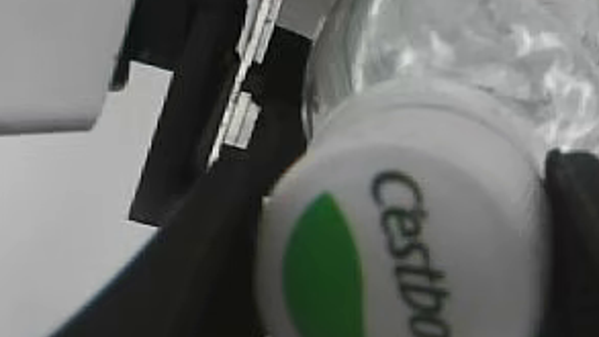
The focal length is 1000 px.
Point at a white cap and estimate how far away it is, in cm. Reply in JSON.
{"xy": [401, 282], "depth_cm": 9.8}
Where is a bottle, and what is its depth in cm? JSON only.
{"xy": [483, 43], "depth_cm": 14.9}
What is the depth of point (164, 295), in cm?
8.7
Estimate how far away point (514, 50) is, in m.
0.149
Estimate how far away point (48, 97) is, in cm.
13.8
